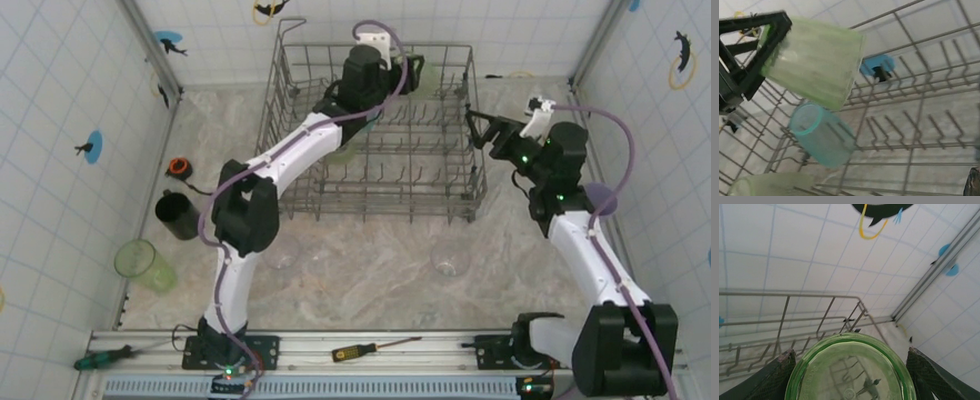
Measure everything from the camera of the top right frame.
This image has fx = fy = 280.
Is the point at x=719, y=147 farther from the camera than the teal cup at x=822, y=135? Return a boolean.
true
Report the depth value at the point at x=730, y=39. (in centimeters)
I'd say 68.6 centimeters.
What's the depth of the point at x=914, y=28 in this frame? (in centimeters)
It's 52.3 centimeters away.
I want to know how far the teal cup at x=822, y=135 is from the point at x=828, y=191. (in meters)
0.136 meters
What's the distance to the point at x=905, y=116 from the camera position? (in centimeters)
Somewhere near 50.7 centimeters.
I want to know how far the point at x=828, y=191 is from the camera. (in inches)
19.4 inches.
